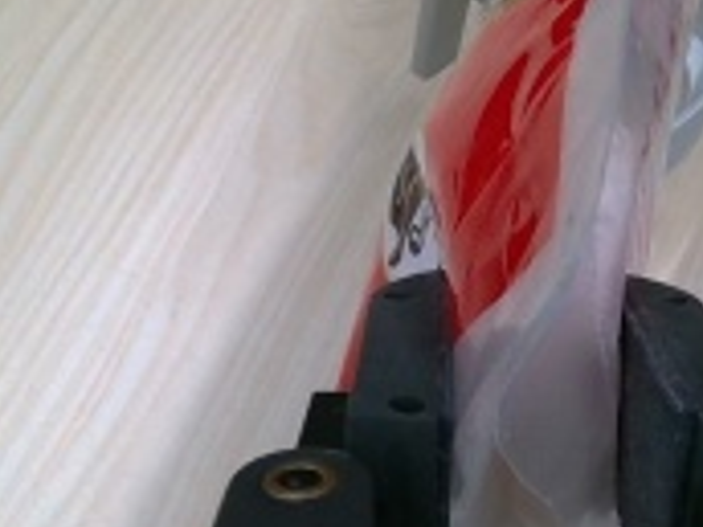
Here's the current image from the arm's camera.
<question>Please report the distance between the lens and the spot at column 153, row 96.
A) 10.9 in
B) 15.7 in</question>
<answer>B</answer>
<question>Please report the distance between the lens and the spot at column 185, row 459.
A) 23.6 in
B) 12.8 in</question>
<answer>B</answer>
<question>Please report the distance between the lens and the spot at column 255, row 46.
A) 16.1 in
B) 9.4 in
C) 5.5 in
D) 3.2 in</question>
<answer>A</answer>
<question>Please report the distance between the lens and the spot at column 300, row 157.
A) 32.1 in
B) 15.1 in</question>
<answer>B</answer>
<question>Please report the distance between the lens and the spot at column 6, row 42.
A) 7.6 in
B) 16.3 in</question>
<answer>B</answer>
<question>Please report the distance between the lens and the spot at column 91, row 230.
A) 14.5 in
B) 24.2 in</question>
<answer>A</answer>
